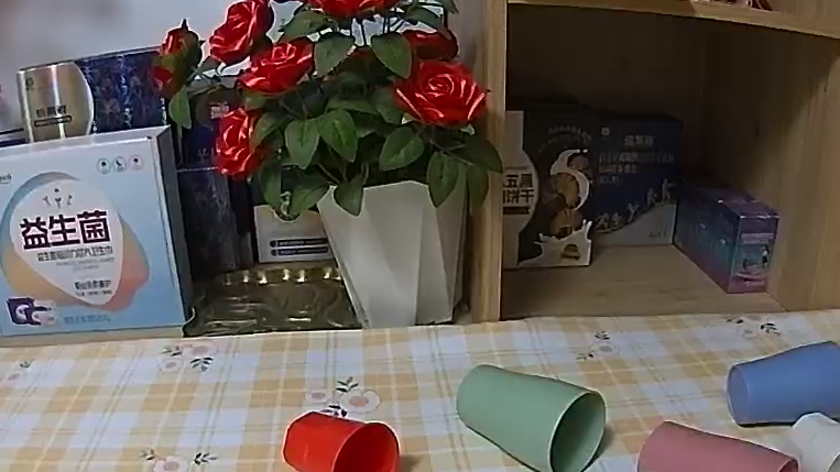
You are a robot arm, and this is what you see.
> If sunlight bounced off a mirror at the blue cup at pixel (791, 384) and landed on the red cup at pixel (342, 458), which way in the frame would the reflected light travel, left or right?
left
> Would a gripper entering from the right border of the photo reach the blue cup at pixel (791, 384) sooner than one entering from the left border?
yes
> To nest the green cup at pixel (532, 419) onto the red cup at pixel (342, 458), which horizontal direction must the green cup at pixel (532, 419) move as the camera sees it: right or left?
left
